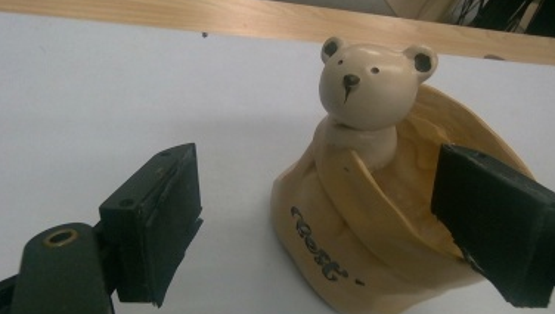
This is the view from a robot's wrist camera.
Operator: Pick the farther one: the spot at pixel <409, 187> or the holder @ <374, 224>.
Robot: The spot at pixel <409, 187>.
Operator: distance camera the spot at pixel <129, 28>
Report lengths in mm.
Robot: 231 mm.
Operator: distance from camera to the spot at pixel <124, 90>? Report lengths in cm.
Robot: 19.5 cm.
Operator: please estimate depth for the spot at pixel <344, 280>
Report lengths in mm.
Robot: 118 mm.
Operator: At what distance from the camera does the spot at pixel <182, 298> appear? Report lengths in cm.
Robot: 13.4 cm.
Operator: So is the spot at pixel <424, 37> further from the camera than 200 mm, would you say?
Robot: Yes.
